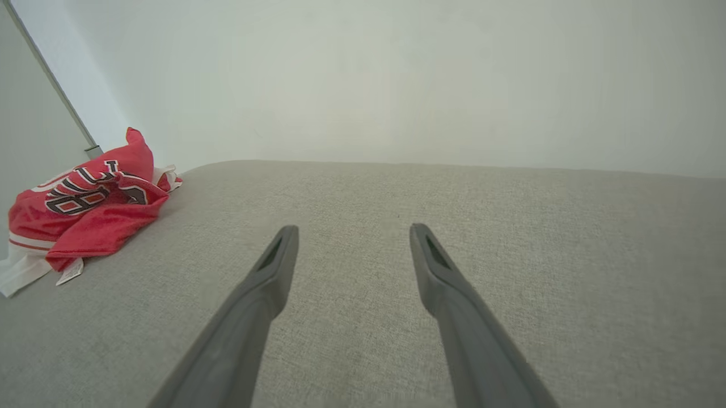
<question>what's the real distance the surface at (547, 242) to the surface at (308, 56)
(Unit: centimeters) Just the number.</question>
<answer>53.5</answer>
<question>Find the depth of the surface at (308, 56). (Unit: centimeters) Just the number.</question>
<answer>53.6</answer>
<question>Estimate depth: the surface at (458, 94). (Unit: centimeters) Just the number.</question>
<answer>46.1</answer>
